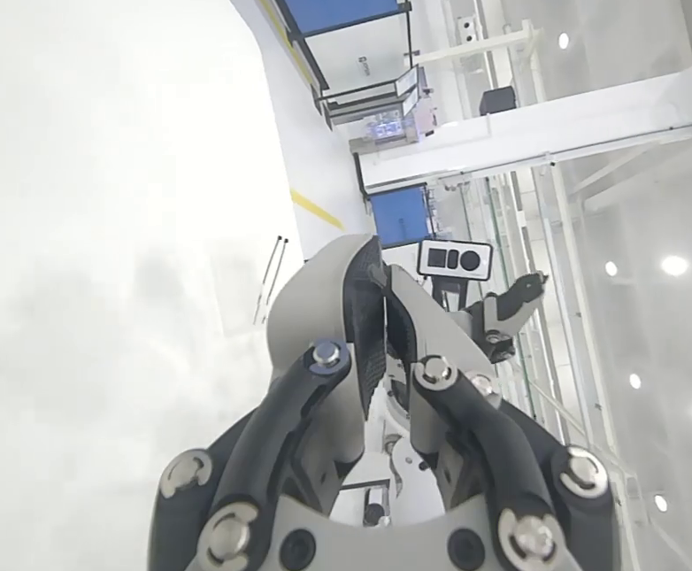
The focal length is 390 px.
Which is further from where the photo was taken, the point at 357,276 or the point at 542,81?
the point at 542,81

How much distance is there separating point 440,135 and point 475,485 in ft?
11.299

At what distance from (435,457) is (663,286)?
13.310 feet

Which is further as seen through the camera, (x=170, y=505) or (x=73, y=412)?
(x=73, y=412)

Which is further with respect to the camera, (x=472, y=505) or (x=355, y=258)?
(x=355, y=258)

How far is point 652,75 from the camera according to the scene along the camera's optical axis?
2684mm

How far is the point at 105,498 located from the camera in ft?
0.841

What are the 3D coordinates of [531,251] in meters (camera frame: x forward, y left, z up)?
(4.487, -2.213, 0.421)

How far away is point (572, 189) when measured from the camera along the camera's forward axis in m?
3.936

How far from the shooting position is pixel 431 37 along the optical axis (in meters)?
3.823

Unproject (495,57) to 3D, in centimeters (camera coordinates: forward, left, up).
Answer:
(392.3, -164.0, 250.4)

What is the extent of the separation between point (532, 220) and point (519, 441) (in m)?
4.928

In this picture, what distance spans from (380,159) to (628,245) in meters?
2.407

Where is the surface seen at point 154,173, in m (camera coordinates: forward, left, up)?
(0.327, 0.157, 0.095)

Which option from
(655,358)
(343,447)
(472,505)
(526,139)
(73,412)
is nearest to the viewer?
(472,505)

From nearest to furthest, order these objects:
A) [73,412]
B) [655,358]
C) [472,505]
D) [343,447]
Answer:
[472,505], [343,447], [73,412], [655,358]

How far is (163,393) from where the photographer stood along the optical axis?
0.313 m

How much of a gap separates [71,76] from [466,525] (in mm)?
315

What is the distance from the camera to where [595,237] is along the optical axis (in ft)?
12.558

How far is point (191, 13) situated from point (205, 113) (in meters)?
0.112

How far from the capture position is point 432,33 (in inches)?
150.09

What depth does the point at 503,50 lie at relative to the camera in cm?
388.8

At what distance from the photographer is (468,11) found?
374.6cm
